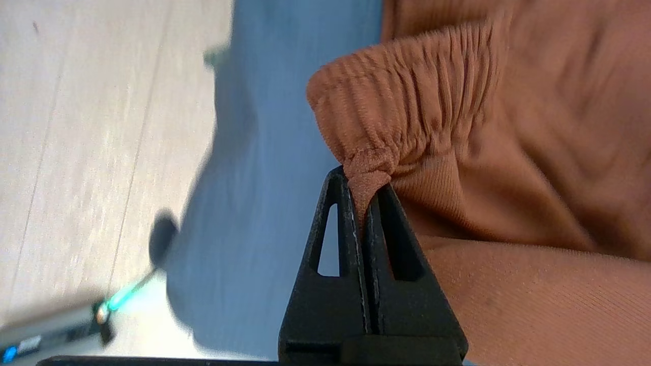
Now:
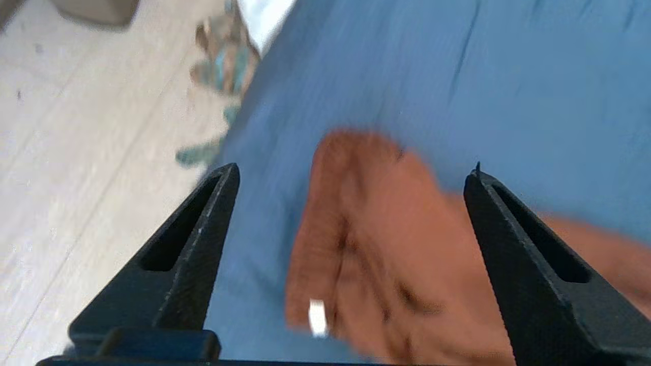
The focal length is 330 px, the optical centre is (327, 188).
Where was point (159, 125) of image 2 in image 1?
[179, 31]
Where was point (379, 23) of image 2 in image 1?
out of view
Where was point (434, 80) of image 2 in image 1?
out of view
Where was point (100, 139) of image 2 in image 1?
[126, 57]
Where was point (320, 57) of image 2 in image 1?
out of view
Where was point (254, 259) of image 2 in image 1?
[327, 29]
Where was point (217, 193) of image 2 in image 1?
on the gripper
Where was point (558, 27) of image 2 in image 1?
out of view
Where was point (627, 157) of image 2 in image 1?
out of view
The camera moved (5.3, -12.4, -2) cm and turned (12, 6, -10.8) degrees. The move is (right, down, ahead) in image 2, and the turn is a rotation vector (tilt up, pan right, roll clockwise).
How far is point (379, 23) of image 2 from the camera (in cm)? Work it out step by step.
Same point in image 1: out of view, so can't triangulate
Depth ≈ 33.3 cm
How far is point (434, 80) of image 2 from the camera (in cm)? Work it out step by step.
Same point in image 1: out of view, so can't triangulate
Depth ≈ 32.9 cm
